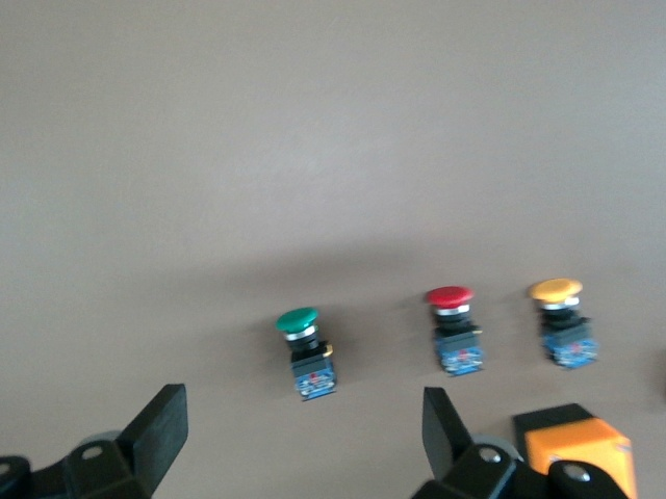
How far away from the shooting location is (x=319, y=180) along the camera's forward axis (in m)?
0.37

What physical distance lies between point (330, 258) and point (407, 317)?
95 mm

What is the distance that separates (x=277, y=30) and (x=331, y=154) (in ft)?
0.39

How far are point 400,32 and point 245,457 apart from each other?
1.423ft

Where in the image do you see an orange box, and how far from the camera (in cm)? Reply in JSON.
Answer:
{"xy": [578, 448], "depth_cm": 34.7}

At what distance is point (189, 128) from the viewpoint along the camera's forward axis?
36.4 centimetres

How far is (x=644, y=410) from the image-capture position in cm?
41.1

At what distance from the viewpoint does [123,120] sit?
1.185 ft

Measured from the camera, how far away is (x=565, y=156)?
37.9 cm

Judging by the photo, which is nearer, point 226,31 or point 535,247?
point 226,31

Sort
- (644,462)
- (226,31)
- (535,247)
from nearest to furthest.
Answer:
1. (226,31)
2. (535,247)
3. (644,462)

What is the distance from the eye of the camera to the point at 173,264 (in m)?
0.38

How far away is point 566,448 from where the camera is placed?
0.35m

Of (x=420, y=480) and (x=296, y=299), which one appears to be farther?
(x=420, y=480)

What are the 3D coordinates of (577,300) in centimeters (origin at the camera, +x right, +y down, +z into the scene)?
(22.3, 4.6, 36.9)

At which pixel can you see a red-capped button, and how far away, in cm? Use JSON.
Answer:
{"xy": [452, 327], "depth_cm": 37.1}

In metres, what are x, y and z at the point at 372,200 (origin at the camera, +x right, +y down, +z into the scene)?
(0.034, -0.048, 0.377)

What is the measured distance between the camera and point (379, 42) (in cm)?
36.2

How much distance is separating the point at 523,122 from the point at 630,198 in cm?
13.0
